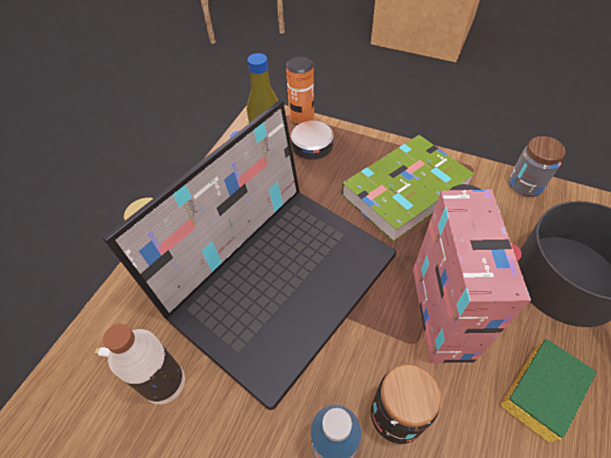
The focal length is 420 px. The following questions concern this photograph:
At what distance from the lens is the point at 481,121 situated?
1.862m

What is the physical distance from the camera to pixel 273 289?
67.3cm

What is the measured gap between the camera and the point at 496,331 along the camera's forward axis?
51.7 centimetres

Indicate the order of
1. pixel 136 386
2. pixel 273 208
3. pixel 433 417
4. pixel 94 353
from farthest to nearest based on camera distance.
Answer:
pixel 273 208 → pixel 94 353 → pixel 136 386 → pixel 433 417

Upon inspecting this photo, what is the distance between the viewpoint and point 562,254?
2.322 ft

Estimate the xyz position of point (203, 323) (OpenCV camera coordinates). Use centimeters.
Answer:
(-15.4, 14.4, 64.3)

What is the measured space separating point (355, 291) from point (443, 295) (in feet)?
0.530

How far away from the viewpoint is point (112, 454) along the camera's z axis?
1.816ft

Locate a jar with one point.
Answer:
[405,404]

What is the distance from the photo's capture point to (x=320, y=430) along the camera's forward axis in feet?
1.504

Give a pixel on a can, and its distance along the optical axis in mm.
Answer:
[312,139], 840 mm

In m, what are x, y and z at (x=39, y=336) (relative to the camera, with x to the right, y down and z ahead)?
(-0.836, 0.338, 1.334)

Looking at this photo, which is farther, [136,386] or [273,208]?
[273,208]

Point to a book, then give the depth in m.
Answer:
[404,186], 0.762 m

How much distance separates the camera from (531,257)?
0.634m

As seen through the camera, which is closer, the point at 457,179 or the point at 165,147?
the point at 457,179

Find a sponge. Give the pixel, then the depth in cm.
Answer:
(549,390), 54.9 cm

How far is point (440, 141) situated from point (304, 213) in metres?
1.232

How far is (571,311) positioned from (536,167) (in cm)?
25.2

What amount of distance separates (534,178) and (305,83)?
45.5 cm

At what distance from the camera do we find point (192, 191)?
1.884ft
